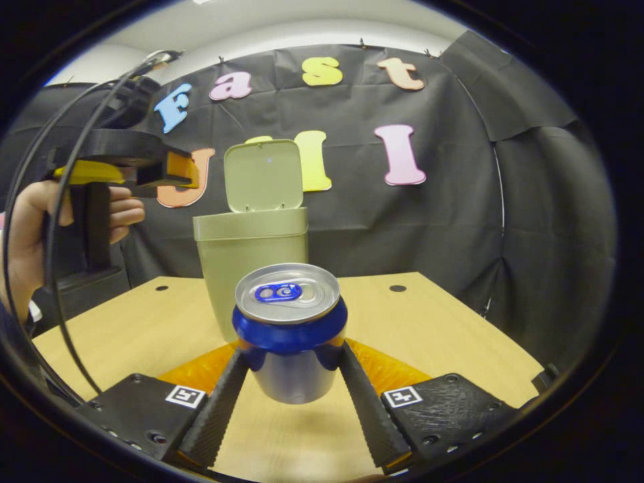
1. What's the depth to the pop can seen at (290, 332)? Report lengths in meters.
0.089 meters
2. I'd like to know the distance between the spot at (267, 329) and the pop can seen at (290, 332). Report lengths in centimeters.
1.1 centimeters
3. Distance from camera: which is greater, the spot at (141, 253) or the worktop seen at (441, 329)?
the spot at (141, 253)
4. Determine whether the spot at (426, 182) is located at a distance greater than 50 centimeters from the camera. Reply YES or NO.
YES
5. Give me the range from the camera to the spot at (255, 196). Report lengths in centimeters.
48.9 centimeters
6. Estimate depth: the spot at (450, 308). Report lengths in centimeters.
46.6 centimeters
